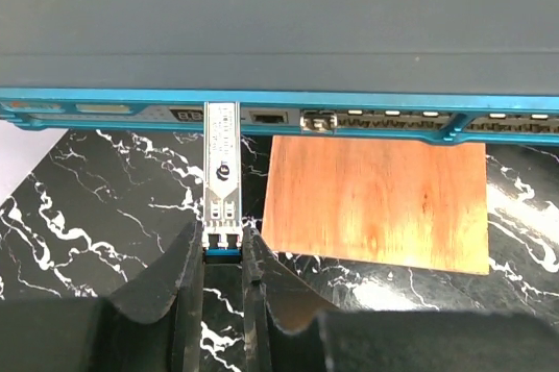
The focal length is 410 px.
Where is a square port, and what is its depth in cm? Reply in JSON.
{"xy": [267, 118], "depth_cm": 17.9}
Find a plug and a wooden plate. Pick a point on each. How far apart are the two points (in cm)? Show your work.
Plug: pixel (220, 165), depth ≈ 14.3 cm
Wooden plate: pixel (374, 201), depth ≈ 42.1 cm
Offset across the image ≈ 15.6 cm
Depth offset = 42.1 − 14.3 = 27.8 cm
Straight-line distance = √(offset across the image² + depth offset²) = √(15.6² + 27.8²) = 31.9 cm
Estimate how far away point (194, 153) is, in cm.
48.5
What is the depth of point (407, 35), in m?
0.148
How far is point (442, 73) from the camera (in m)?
0.143
